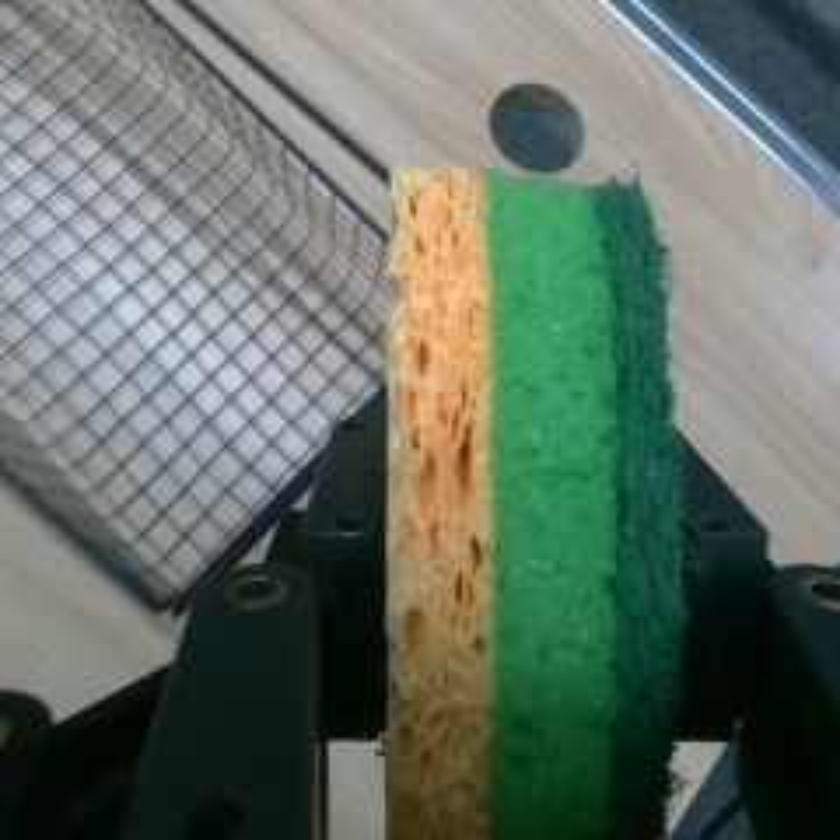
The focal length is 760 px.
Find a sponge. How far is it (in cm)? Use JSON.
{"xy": [533, 446], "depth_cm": 6.8}
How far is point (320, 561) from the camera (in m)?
0.076
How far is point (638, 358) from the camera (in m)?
0.071
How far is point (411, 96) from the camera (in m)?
0.366
